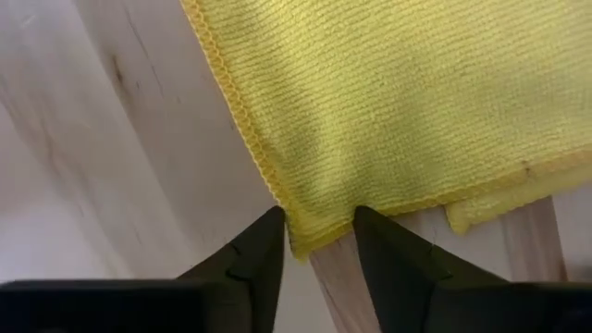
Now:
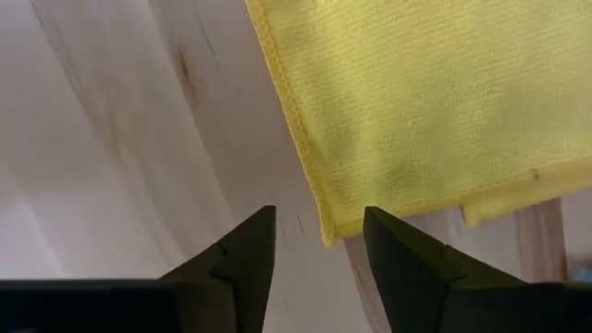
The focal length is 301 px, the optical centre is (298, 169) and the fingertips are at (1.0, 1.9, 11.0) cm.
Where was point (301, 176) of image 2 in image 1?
[258, 184]
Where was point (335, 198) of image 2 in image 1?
[300, 205]
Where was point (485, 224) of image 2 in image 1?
[472, 228]
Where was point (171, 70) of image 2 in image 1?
[104, 75]
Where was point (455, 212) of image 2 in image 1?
[436, 215]
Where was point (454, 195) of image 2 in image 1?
[434, 194]
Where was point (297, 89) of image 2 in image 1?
[243, 84]
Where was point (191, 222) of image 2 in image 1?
[142, 246]
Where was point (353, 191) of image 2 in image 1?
[320, 197]
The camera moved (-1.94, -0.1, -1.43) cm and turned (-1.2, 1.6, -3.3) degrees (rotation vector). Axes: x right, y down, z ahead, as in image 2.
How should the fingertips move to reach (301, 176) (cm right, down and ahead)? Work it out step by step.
Same point in image 1: (258, 184)
Lens distortion: small
Corrected for the turn = (258, 184) rotated by (1.2, -1.6, 3.3) degrees = (249, 175)
Shift in x = 249 - 301 = -52 px
Pixels from centre = 249 - 298 = -49 px
Depth = (focal length × move right - pixels from centre × move ahead) / shift = (301 × (-1.94) - (-49) × (-1.43)) / (-52) = (-583.94 - 70.07) / (-52) = -654.01 / (-52) = 12.6 cm
Right of the camera = (x - centre x) × depth / focal length = (301 - 298) × 12.6 / 301 = 0.1 cm
Down from the camera = (y - centre y) × depth / focal length = (176 - 169) × 12.6 / 301 = 0.3 cm
From the fingertips = (right, down, depth) - fingertips = (0.1, 0.3, 12.6) - (1.0, 1.9, 11.0) = (-0.9, -1.6, 1.6) cm
Between the fingers? no
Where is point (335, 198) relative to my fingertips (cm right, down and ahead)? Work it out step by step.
Same point in image 1: (300, 205)
Lens distortion: small
Corrected for the turn = (300, 205) rotated by (1.2, -1.6, 3.3) degrees = (290, 198)
Shift in x = 290 - 335 = -45 px
Pixels from centre = 290 - 298 = -8 px
Depth = (focal length × move right - pixels from centre × move ahead) / shift = (301 × (-1.94) - (-8) × (-1.43)) / (-45) = (-583.94 - 11.44) / (-45) = -595.38 / (-45) = 13.2 cm
Right of the camera = (x - centre x) × depth / focal length = (335 - 298) × 13.2 / 301 = 1.6 cm
Down from the camera = (y - centre y) × depth / focal length = (198 - 169) × 13.2 / 301 = 1.3 cm
From the fingertips = (right, down, depth) - fingertips = (1.6, 1.3, 13.2) - (1.0, 1.9, 11.0) = (0.6, -0.6, 2.2) cm
Between the fingers? no
